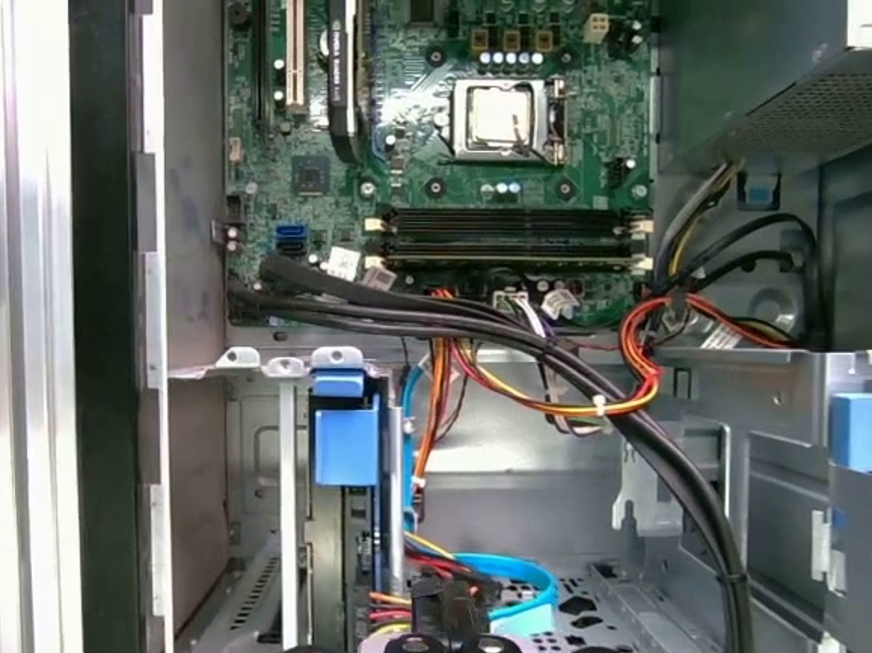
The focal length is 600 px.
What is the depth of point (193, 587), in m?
0.277
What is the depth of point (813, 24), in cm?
22.1
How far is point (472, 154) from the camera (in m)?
0.339
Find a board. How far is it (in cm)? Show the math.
Pixel: (287, 177)
Edge pixels: (225, 141), (650, 141)
Apparent size = 650 - 225 = 425 px
True size ~ 24.6 cm
Depth = focal length * true size / apparent size = 600 * 24.6 / 425 = 34.7 cm
